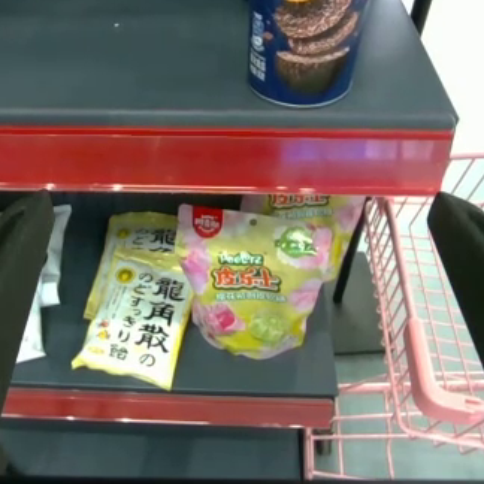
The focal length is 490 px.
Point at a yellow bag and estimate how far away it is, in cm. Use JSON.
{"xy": [138, 326], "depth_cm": 63.8}
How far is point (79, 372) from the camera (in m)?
0.622
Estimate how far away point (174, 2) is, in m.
0.406
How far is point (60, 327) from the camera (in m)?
0.666
